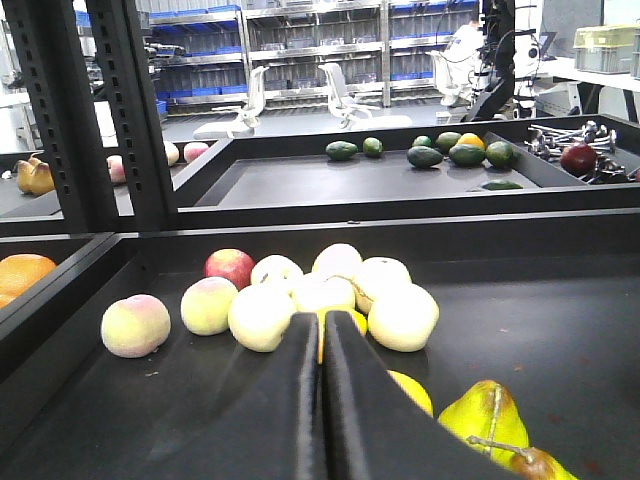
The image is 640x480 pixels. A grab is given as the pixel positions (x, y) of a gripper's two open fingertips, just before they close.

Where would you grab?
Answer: [[98, 338], [170, 311]]

